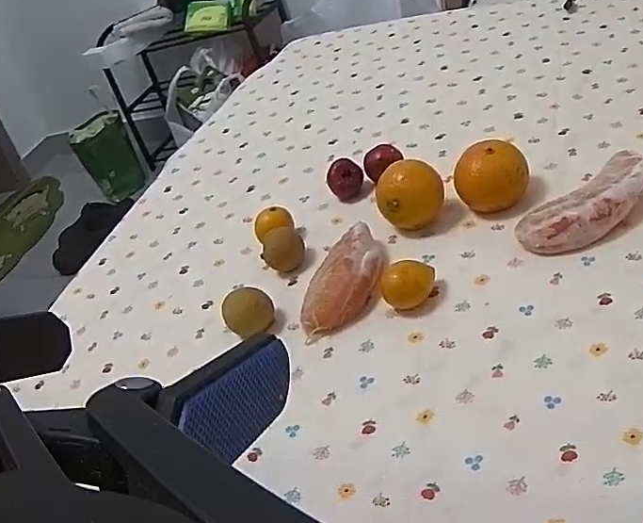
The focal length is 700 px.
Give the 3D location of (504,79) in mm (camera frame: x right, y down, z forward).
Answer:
(138, -140, 514)

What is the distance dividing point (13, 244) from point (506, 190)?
239.0cm

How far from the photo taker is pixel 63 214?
95.83 inches

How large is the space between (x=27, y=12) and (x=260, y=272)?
255.0cm

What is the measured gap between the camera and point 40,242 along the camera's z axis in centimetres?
234.5

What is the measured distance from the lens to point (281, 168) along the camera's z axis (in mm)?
522

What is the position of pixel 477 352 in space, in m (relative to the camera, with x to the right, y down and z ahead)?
(0.070, 0.042, 0.314)

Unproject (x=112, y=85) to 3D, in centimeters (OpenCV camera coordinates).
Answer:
(-71.9, -55.3, 223.3)

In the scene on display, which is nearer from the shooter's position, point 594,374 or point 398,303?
point 594,374

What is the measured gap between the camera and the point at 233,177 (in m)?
0.538

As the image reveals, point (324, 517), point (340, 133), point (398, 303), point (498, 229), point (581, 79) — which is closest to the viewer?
point (324, 517)

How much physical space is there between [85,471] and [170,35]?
2143mm

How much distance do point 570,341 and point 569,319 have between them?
14 millimetres

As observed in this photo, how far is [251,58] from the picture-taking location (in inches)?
79.10

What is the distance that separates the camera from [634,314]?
0.963 feet

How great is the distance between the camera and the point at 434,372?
316 mm

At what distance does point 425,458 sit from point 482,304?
0.297 ft

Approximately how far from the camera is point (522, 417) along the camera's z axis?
0.908 feet

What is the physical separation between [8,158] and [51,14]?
62.6 cm

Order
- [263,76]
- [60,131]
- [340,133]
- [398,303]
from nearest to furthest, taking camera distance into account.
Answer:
1. [398,303]
2. [340,133]
3. [263,76]
4. [60,131]

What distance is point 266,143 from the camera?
0.565 meters

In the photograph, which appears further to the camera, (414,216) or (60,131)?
(60,131)
